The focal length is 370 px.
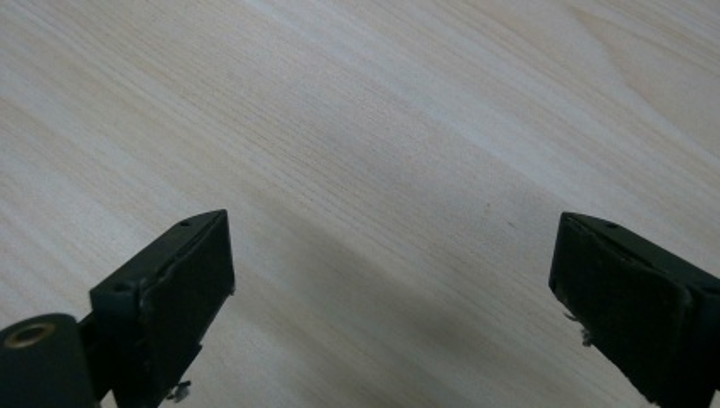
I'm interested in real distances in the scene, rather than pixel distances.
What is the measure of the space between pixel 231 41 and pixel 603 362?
0.573 ft

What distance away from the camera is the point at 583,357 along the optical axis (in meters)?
0.121

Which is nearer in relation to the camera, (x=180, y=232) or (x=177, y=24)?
(x=180, y=232)

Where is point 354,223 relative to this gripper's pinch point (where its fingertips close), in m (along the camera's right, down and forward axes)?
(-0.011, 0.000, 0.017)

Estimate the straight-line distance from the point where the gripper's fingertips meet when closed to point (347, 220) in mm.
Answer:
21

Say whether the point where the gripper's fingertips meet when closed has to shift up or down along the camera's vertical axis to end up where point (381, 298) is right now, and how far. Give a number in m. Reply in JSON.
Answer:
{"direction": "down", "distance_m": 0.025}

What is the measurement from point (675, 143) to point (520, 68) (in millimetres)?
62

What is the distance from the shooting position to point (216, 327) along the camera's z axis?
0.402 feet

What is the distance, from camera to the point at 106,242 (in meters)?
0.128

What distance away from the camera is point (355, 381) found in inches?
4.72

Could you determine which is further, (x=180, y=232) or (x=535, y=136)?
(x=535, y=136)

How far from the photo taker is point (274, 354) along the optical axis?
121mm

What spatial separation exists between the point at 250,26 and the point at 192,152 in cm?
5.4

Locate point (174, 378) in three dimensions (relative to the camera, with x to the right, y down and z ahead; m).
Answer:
(-0.034, 0.032, 0.067)

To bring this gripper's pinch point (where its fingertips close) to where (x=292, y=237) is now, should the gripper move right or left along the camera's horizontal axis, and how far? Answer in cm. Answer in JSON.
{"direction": "left", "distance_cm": 3.2}

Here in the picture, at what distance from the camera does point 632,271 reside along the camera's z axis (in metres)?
0.068

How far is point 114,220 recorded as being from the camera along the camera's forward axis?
0.423ft

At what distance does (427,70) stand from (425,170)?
3.9cm

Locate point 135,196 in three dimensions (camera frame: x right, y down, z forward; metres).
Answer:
(-0.080, -0.003, 0.131)

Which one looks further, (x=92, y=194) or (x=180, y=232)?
(x=92, y=194)

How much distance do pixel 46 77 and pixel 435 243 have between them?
0.516 ft

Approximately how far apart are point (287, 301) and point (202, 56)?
0.318 feet

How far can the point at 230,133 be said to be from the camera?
135 millimetres

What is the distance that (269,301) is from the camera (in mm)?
124

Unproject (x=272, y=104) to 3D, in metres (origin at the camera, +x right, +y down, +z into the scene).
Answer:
(-0.032, -0.037, 0.137)
